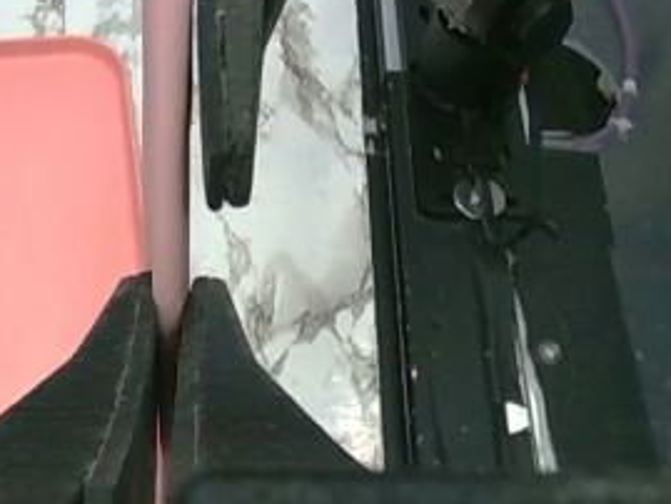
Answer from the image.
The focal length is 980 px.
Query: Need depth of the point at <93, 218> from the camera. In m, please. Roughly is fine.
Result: ~0.53 m.
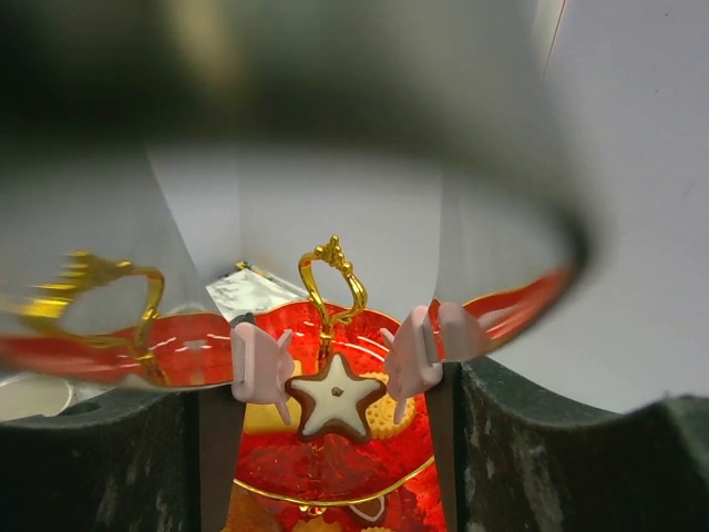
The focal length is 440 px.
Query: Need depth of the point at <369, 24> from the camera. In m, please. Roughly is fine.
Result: ~0.55 m.
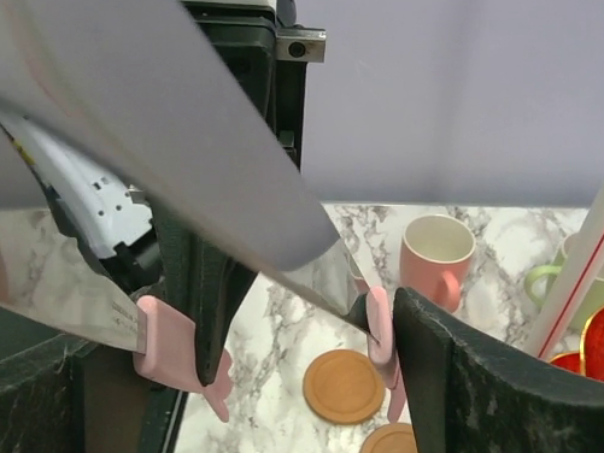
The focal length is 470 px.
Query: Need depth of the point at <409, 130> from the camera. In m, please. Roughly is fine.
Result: ~0.71 m.
